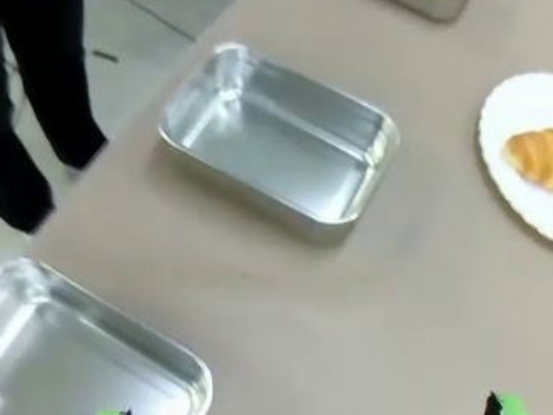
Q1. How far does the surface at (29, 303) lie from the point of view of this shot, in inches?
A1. 17 in.

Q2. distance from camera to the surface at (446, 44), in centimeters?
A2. 66 cm.

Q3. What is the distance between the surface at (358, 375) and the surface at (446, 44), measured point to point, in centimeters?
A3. 39 cm.

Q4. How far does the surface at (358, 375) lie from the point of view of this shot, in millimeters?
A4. 458 mm.

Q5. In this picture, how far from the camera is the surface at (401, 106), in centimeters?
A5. 60 cm.

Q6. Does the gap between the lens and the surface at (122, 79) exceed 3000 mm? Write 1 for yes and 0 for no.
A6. 0

